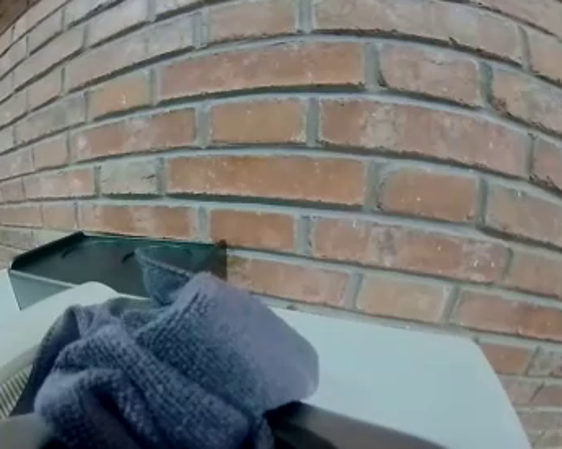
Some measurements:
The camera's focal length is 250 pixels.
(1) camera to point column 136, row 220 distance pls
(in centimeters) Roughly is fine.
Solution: About 31 centimeters.
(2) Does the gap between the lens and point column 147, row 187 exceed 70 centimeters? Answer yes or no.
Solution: No.
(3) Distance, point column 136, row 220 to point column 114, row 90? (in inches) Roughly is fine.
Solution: About 8 inches.
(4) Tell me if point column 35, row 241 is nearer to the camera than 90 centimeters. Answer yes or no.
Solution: Yes.
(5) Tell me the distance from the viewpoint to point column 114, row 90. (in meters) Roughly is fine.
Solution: About 0.27 meters.
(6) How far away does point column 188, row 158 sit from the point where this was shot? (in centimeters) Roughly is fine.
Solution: About 28 centimeters.
